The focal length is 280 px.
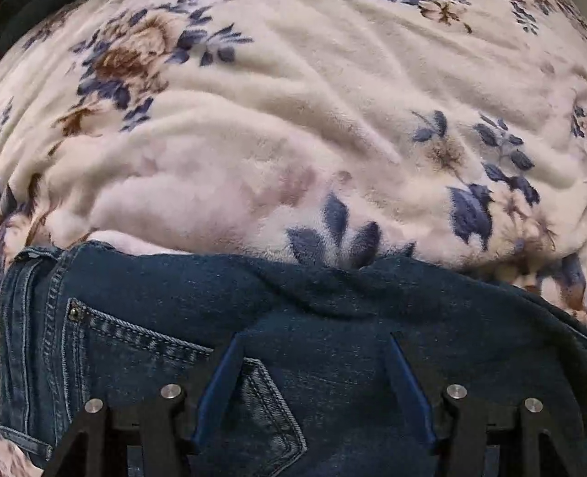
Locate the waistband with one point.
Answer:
[28, 340]

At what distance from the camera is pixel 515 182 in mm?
158

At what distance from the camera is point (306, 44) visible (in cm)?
17.6

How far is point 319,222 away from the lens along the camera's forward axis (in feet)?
0.470

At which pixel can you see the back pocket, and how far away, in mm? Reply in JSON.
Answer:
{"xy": [236, 409], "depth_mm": 109}

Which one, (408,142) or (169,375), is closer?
(169,375)

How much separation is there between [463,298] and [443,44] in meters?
0.224

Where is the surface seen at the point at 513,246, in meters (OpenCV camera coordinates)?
(0.134, 0.002, 0.133)

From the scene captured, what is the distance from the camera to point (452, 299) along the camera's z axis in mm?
117

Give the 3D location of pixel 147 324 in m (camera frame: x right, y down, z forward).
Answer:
(-0.065, 0.036, 0.108)

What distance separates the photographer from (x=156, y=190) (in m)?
0.154

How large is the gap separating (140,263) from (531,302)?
0.707 feet

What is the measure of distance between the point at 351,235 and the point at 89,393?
0.157 metres

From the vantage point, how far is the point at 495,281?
145 mm

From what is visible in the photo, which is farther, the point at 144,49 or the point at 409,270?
the point at 144,49

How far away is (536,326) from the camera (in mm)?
114

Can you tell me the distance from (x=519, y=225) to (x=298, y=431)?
17.9 cm

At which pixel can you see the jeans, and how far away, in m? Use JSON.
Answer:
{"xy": [309, 363], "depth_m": 0.116}

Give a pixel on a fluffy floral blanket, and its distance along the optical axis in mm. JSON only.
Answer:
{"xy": [309, 111], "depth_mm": 161}

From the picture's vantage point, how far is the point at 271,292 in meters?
0.123
